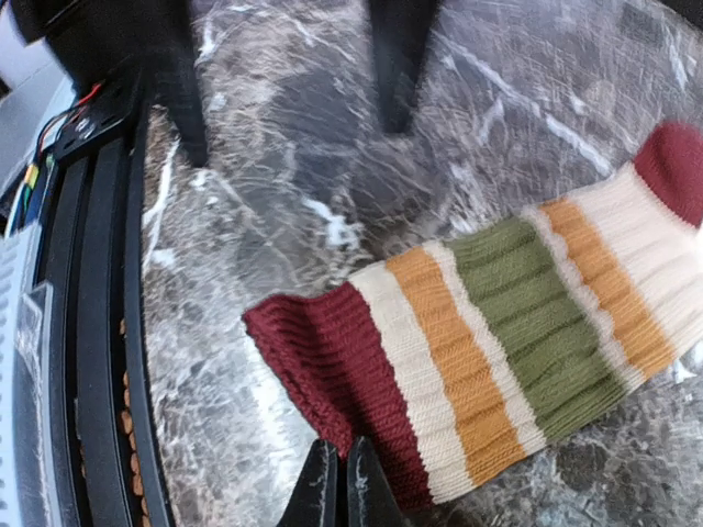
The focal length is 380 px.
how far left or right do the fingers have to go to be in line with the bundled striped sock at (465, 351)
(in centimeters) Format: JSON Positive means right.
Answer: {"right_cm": 3.5}
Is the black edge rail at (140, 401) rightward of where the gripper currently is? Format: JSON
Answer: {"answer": false}
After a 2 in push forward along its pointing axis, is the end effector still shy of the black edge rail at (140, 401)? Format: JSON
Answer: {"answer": false}
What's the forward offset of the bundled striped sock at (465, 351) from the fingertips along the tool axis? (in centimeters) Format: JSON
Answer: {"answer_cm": 2.0}
